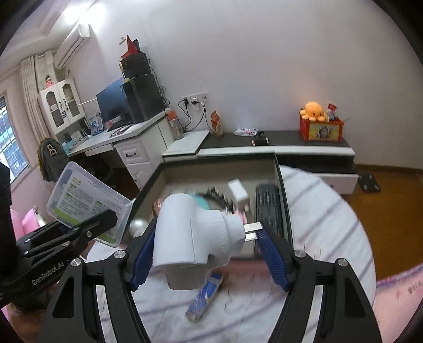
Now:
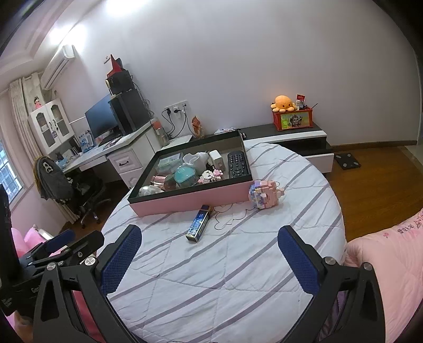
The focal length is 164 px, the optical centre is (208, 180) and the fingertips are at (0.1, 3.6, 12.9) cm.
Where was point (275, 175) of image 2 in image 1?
[316, 236]
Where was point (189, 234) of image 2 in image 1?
[190, 313]
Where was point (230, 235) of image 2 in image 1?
[243, 324]
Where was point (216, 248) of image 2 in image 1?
[221, 337]
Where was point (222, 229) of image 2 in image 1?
[234, 313]
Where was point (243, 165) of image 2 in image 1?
[277, 212]
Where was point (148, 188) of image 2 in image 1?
[143, 224]
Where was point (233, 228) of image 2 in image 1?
[248, 315]
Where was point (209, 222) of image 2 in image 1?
[219, 296]
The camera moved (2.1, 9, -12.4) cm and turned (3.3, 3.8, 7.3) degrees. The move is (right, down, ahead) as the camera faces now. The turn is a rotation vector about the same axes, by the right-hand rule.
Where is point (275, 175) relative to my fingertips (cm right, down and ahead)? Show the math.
In image 1: (316, 236)
Lens distortion: too large to triangulate
Estimated depth ≈ 33.5 cm
Right of the camera ≈ 14.5 cm
Down from the camera ≈ -1.1 cm
Offset = (right, down, depth) - fingertips = (14.5, -1.1, 33.5) - (0.1, 3.6, 12.9) = (14.4, -4.7, 20.6) cm
Is that point where the fingertips would close? no
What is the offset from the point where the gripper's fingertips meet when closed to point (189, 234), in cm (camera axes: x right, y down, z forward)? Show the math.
In image 1: (190, 313)
Lens distortion: too large to triangulate
Estimated depth ≈ 26.8 cm
Right of the camera ≈ -3.3 cm
Down from the camera ≈ 9.3 cm
Offset = (right, down, depth) - fingertips = (-3.3, 9.3, 26.8) - (0.1, 3.6, 12.9) = (-3.4, 5.7, 13.9) cm
Is that point where the fingertips would close? no
